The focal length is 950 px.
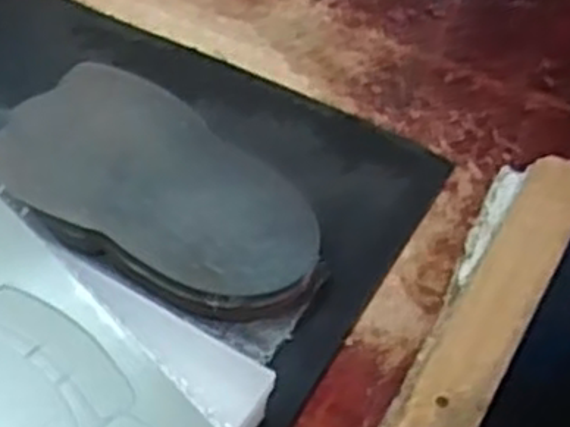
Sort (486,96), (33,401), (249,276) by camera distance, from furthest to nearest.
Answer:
(486,96), (249,276), (33,401)

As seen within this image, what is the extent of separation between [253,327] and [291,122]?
153 mm

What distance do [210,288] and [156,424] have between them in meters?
0.097

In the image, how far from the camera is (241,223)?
50.0cm

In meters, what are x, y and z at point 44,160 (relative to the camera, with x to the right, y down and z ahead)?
(-0.129, -0.029, 0.502)

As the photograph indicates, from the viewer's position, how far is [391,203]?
55.3cm

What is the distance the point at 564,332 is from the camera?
1.284m

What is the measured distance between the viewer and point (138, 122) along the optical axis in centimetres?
53.1

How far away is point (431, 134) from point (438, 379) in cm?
18.9

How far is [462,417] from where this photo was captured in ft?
1.463

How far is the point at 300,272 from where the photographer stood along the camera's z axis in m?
0.487

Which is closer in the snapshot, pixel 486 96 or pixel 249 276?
pixel 249 276

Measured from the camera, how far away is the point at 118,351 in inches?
16.35

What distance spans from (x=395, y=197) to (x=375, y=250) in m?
0.040

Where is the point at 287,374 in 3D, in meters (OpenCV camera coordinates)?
(0.000, 0.079, 0.467)

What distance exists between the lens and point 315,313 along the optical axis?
493 millimetres

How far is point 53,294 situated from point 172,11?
28.9 cm

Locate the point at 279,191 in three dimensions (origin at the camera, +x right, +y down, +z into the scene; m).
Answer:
(-0.004, -0.011, 0.512)

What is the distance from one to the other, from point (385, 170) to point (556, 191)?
0.091m

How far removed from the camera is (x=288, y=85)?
0.620 metres

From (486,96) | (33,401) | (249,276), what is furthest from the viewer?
(486,96)

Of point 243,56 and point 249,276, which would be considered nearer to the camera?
point 249,276

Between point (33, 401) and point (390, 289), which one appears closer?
point (33, 401)
